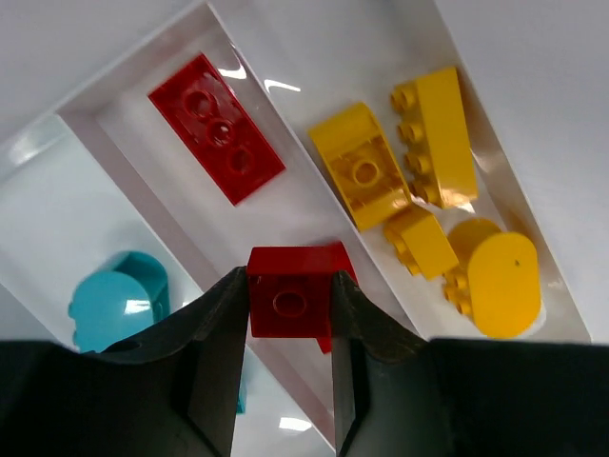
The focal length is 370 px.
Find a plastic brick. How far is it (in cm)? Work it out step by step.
Position in the image: (352, 143)
Opposite edges: (337, 115), (389, 217)
Apparent size = √((389 − 337)² + (217 − 115)²) = 114 px
Physical size ≈ 5.8 cm
Depth = focal length × physical size / apparent size = 370 × 5.8 / 114 = 18.8 cm
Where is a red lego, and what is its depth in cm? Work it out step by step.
Position in the image: (197, 104)
Opposite edges: (175, 74), (261, 185)
Apparent size = √((261 − 175)² + (185 − 74)²) = 140 px
Physical size ≈ 6.4 cm
Depth = focal length × physical size / apparent size = 370 × 6.4 / 140 = 16.9 cm
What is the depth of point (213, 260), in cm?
21.0
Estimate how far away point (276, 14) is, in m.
0.176
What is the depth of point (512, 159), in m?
0.211
